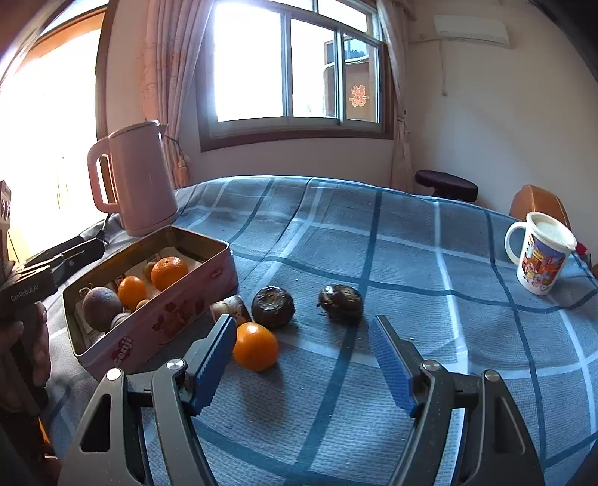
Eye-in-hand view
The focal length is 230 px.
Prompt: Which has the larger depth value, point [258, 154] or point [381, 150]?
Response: Point [381, 150].

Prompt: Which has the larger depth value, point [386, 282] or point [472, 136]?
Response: Point [472, 136].

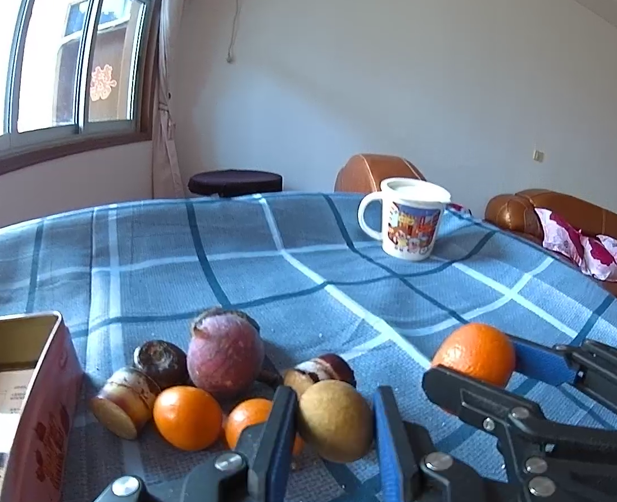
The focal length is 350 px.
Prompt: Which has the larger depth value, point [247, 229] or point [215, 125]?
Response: Point [215, 125].

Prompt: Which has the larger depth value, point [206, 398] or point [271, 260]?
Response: Point [271, 260].

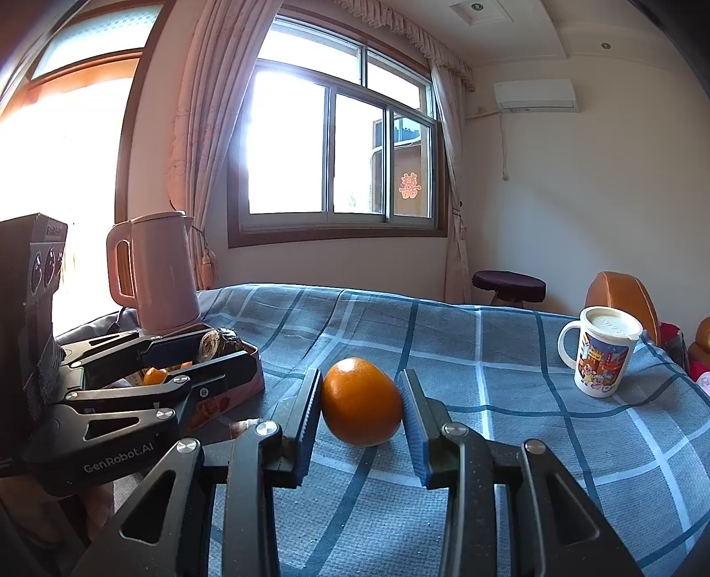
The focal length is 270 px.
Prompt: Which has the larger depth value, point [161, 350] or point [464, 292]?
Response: Point [464, 292].

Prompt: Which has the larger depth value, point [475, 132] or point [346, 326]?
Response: Point [475, 132].

